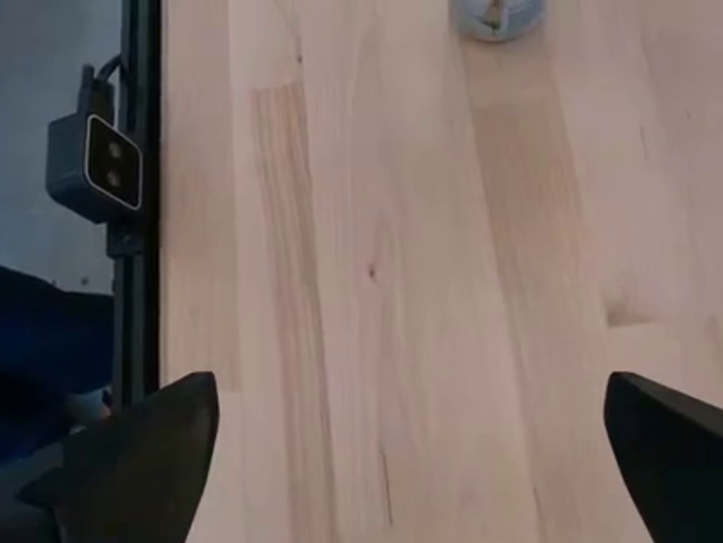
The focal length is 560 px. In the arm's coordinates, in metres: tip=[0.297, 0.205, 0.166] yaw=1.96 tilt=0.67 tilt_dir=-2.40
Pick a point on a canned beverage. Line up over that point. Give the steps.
Canned beverage: at (493, 28)
Going straight down, the gripper lands at: (481, 439)
Offset right in the picture ≈ 0.020 m
Offset up in the picture ≈ 0.225 m
Picture right, in the arm's axes = (cos(yaw), sin(yaw)) = (cos(1.96), sin(1.96)) = (-0.379, 0.925)
Picture up, in the arm's axes = (-sin(yaw), cos(yaw)) = (-0.925, -0.379)
Move = offset right × picture right + offset up × picture up = 0.020 × (-0.379, 0.925) + 0.225 × (-0.925, -0.379) = (-0.216, -0.067) m
Target = tip + move = (0.297, 0.205) + (-0.216, -0.067) = (0.081, 0.138) m
Length of the move = √((-0.216)² + (-0.067)²) = 0.226 m
Lined up already (within 0.02 m)? 0.226 ≥ 0.02, so no
